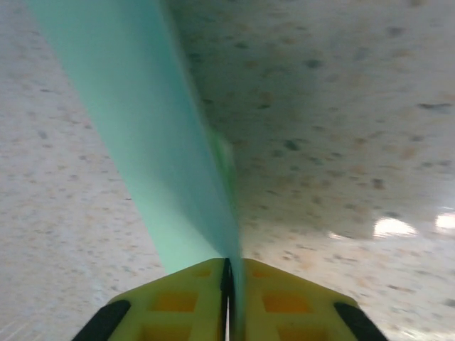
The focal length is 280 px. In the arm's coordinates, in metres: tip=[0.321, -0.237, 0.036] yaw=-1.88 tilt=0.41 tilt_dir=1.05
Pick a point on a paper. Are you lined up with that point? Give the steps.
Paper: at (116, 46)
Spot straight below the gripper: (255, 232)
Offset right in the picture ≈ -0.062 m
Offset up in the picture ≈ 0.072 m
Picture right, in the arm's axes = (cos(yaw), sin(yaw)) = (cos(-1.88), sin(-1.88)) = (-0.304, -0.953)
Picture up, in the arm's axes = (-sin(yaw), cos(yaw)) = (0.953, -0.304)
Move = offset right × picture right + offset up × picture up = -0.062 × (-0.304, -0.953) + 0.072 × (0.953, -0.304) = (0.087, 0.037) m
Target = tip + move = (0.321, -0.237) + (0.087, 0.037) = (0.408, -0.200) m
Length of the move = √(0.087² + 0.037²) = 0.095 m
Lined up (within 0.02 m)? 0.095 ≥ 0.02, so no
